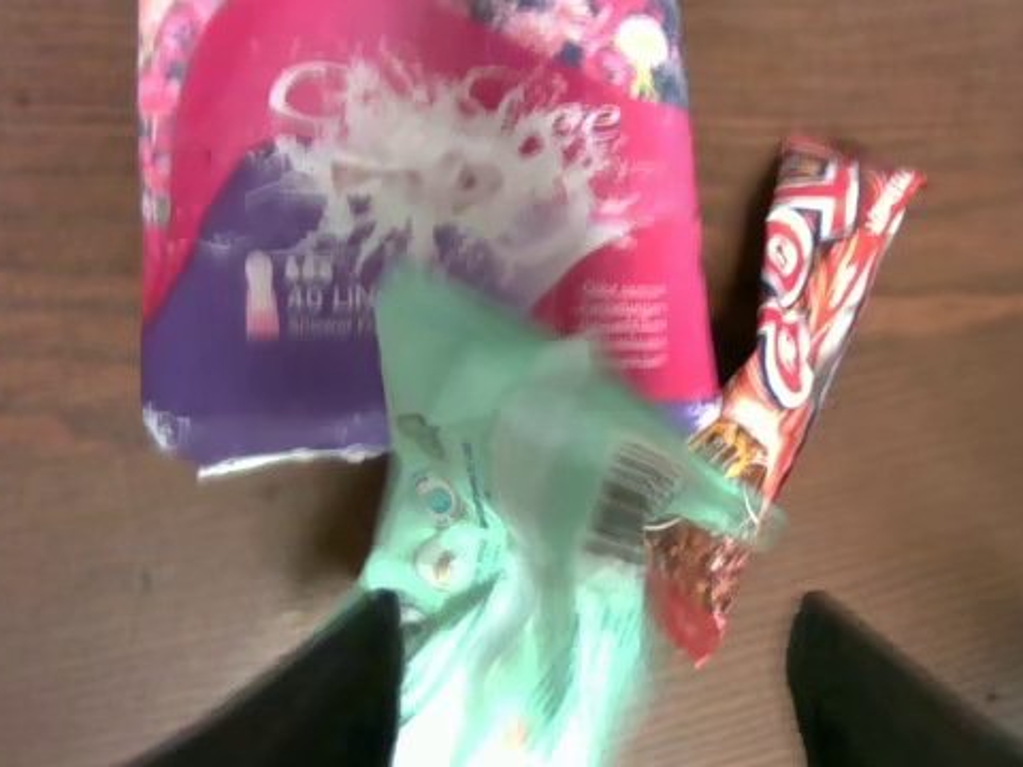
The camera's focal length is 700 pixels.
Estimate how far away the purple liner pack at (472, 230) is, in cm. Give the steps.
Actual size ≈ 12.4 cm
Opposite edges: (145, 235), (697, 228)
Apparent size = √((697 − 145)² + (235 − 228)²) = 552 px
Depth = focal length × actual size / apparent size = 700 × 12.4 / 552 = 15.7 cm
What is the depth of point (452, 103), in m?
0.15
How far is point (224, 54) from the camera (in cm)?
14.3
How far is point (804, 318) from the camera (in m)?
0.20
